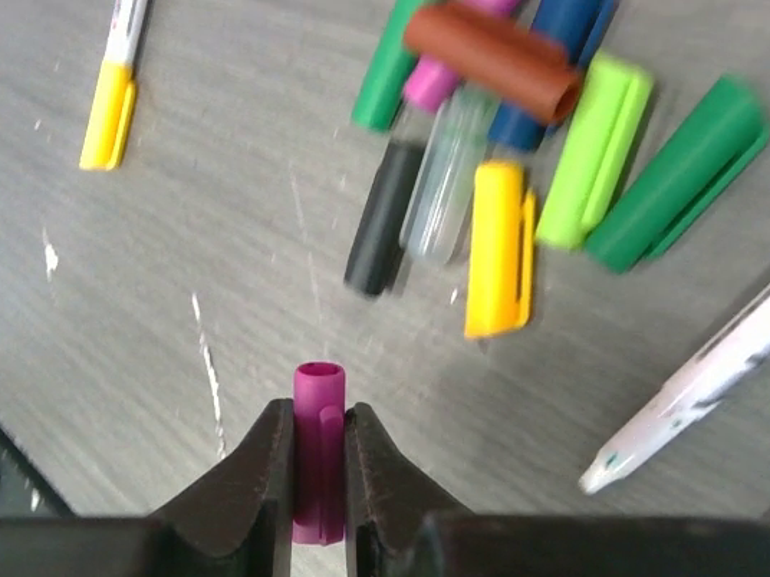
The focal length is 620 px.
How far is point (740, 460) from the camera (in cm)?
12.8
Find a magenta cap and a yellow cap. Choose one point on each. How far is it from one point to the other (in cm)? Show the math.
Magenta cap: at (318, 518), depth: about 13.0 cm
Yellow cap: at (496, 310), depth: about 14.6 cm
Offset in the image plane: about 6.1 cm
Depth offset = 14.6 - 13.0 = 1.6 cm
Total distance = sqrt(offset in the image plane^2 + depth offset^2) = sqrt(6.1^2 + 1.6^2) = 6.3 cm
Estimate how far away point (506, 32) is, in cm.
13.2
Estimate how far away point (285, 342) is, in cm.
20.0
